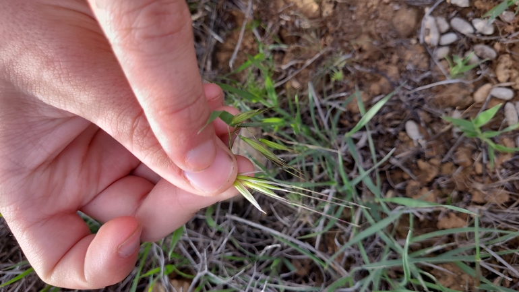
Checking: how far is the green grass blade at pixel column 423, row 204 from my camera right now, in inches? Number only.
7.7
